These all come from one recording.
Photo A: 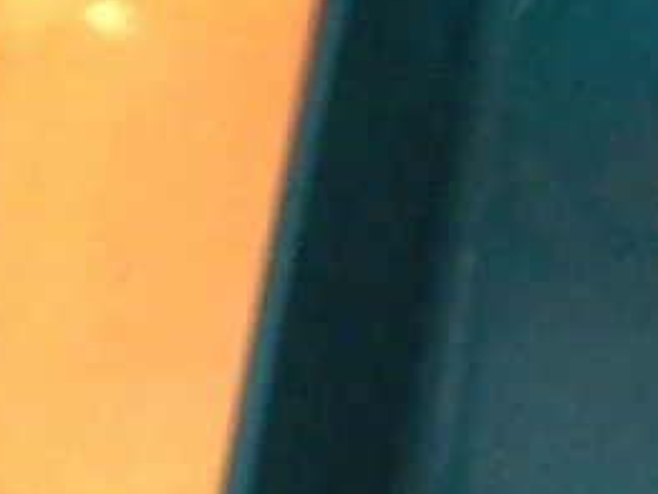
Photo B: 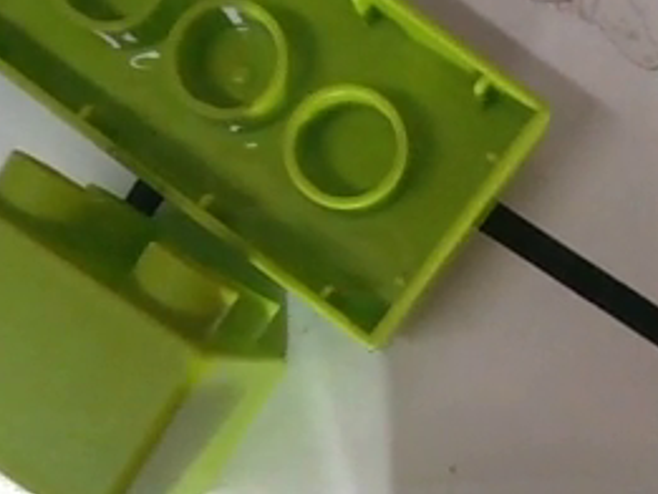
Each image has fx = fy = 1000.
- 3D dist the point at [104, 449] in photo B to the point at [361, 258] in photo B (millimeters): 35
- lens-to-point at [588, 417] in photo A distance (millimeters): 225
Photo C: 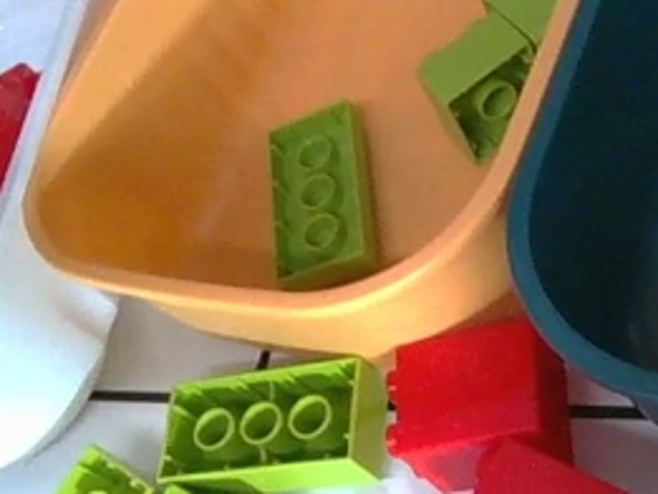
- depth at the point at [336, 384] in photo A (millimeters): 212
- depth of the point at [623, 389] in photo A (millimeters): 224
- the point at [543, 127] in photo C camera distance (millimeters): 235
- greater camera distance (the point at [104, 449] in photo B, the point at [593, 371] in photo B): point at [593, 371] in photo B
